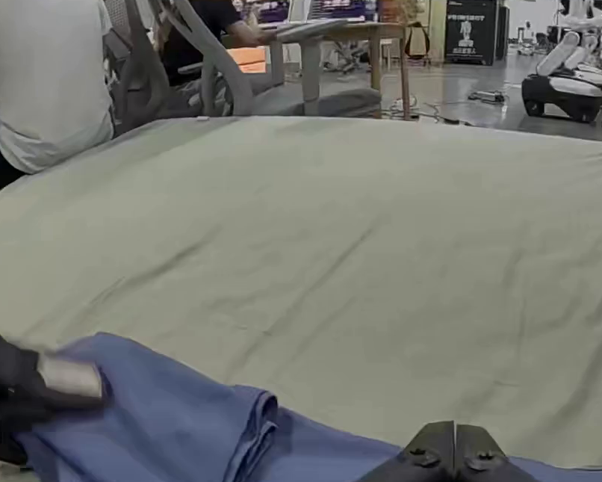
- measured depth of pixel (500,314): 13.5 inches
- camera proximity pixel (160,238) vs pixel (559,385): pixel (559,385)
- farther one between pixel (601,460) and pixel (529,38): pixel (529,38)
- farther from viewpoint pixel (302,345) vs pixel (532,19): pixel (532,19)
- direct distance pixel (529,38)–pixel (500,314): 285.3 inches
